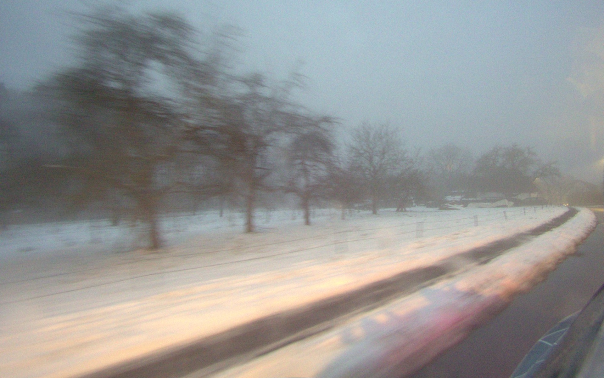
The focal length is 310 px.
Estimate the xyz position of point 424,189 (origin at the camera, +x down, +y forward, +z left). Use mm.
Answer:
(489, 35347, -14337)

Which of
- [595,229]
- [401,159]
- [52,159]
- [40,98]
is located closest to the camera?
[40,98]

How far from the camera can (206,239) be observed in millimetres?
12362

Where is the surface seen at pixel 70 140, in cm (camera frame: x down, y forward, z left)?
(-140, 997, 726)

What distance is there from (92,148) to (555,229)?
1441 centimetres

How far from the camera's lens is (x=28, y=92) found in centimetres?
849

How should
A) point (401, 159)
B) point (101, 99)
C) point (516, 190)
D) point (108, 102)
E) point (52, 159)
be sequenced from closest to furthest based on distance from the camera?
1. point (101, 99)
2. point (108, 102)
3. point (52, 159)
4. point (401, 159)
5. point (516, 190)

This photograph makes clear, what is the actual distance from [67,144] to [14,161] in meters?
1.41

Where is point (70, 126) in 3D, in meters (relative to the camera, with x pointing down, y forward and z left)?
(-1.81, 9.92, 7.23)

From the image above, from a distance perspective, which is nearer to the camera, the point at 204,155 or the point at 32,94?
the point at 32,94

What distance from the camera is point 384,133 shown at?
29869 millimetres

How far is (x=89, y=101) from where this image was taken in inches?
387

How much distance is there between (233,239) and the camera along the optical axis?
39.7 feet

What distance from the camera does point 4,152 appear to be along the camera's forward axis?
839 centimetres

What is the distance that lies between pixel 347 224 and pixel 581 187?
9074 cm

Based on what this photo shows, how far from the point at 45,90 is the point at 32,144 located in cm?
232

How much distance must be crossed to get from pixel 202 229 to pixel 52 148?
964 cm

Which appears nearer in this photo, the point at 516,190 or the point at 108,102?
the point at 108,102

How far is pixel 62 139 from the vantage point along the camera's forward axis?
9.69 meters

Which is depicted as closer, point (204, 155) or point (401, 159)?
point (204, 155)

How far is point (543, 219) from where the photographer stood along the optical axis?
44.6ft

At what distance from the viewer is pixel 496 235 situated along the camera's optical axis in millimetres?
8769

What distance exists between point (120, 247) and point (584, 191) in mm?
93209
